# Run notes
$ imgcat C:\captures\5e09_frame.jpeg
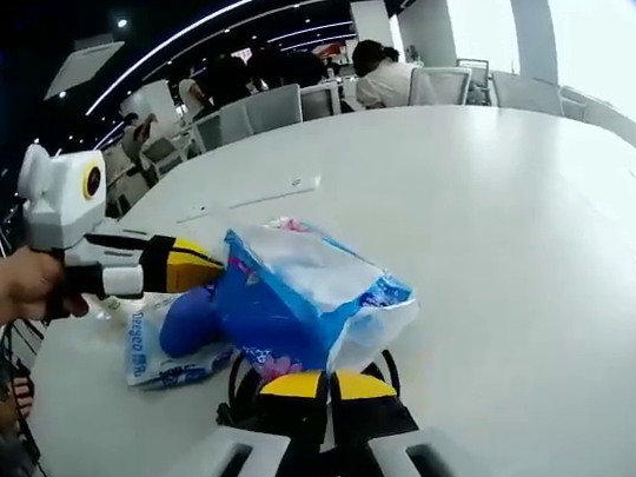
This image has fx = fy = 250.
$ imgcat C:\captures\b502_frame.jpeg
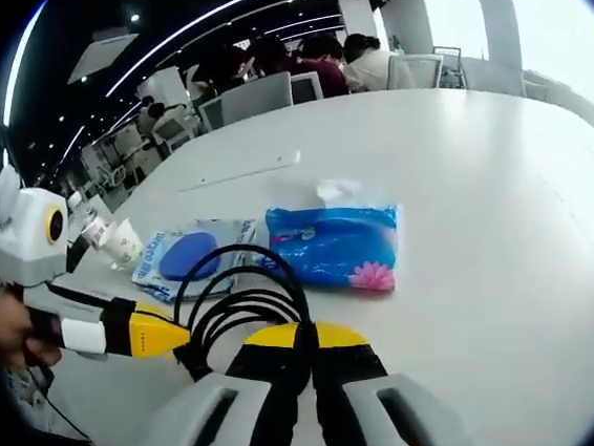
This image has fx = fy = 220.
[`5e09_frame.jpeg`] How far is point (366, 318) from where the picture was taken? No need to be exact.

13 centimetres

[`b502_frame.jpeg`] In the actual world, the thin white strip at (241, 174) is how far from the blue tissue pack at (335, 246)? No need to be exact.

33 centimetres

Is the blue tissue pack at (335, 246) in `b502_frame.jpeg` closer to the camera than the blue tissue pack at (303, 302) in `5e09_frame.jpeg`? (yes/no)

no

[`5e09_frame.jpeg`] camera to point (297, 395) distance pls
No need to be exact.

8 centimetres

